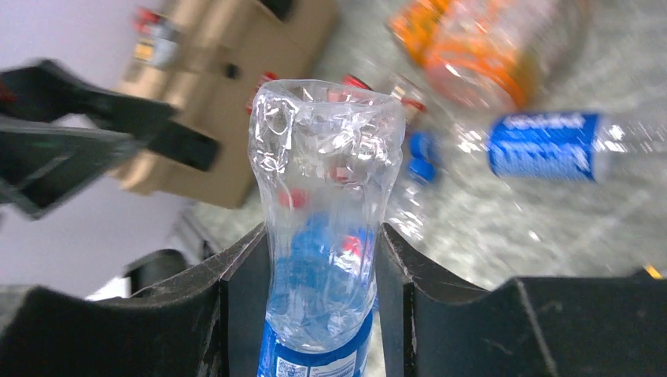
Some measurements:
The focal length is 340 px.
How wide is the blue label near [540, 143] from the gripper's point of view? approximately 5.1 centimeters
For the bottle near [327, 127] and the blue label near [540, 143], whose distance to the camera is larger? the blue label
